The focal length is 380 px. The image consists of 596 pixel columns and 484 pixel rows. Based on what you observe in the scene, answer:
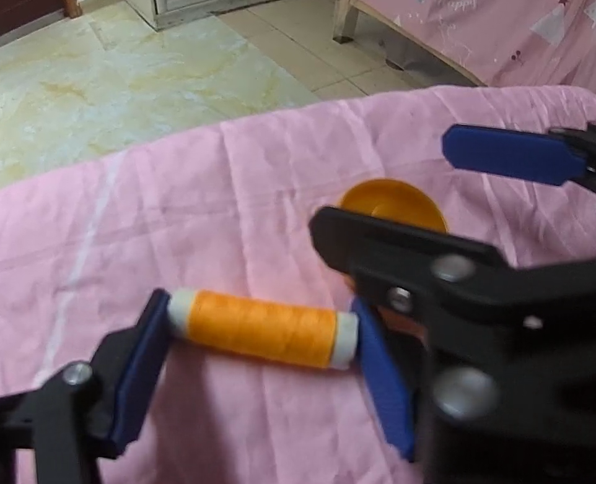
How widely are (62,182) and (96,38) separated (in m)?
1.919

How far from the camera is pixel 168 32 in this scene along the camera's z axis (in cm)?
155.8

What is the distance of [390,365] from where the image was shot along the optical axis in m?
0.084

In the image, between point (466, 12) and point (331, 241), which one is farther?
point (466, 12)

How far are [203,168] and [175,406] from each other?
0.308ft

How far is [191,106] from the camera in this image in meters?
1.287

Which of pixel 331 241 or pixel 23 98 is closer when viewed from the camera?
pixel 331 241

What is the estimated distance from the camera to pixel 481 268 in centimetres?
6.1

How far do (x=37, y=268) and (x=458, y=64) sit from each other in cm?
141.4

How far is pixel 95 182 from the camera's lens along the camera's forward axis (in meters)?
0.143

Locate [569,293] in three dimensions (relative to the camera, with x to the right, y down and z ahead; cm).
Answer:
(4.6, 1.0, 5.2)

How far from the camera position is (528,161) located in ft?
0.396

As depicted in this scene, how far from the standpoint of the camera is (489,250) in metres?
0.070

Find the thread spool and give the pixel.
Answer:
(265, 329)

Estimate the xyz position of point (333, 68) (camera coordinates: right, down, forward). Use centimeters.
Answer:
(16.2, -72.6, 148.7)

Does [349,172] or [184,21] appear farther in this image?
[184,21]

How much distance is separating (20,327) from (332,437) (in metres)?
0.112

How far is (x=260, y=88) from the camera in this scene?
1.366 meters
